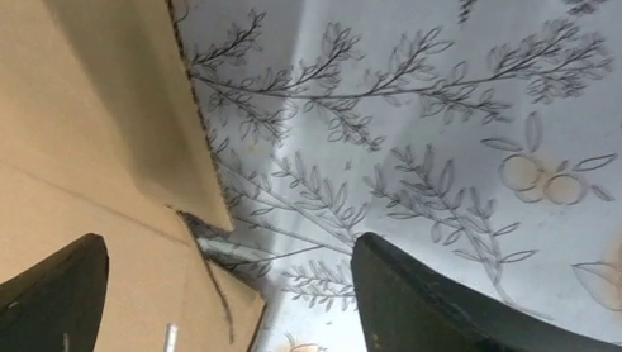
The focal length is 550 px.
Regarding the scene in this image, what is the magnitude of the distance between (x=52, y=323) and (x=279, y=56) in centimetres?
8.9

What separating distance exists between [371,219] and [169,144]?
6.7 cm

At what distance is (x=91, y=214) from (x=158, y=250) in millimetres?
31

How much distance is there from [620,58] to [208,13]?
99 mm

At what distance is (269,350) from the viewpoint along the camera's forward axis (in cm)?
19.8

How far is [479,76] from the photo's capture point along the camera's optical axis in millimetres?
136

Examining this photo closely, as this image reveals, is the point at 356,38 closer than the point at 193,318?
Yes

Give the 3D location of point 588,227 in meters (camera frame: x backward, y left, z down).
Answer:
(-0.143, -0.066, 0.012)

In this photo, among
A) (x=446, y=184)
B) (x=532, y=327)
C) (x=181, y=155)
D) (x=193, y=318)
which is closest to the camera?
(x=532, y=327)

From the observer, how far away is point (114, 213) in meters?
0.193

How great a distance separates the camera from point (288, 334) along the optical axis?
0.192 metres

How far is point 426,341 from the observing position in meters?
0.098

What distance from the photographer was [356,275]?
15.3 cm

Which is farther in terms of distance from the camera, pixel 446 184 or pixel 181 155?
pixel 181 155

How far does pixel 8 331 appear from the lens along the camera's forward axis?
0.262 ft

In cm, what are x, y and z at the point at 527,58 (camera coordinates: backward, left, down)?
(-13.1, -4.8, -2.6)

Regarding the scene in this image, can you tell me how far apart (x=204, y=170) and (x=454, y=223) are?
76mm

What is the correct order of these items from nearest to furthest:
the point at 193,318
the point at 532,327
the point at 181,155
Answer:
the point at 532,327 → the point at 181,155 → the point at 193,318

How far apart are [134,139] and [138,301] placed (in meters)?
0.071

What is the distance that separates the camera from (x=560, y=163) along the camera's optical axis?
0.454ft

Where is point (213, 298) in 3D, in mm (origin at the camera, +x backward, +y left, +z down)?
(-192, 35, 44)

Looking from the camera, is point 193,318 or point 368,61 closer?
point 368,61

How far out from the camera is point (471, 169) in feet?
0.478
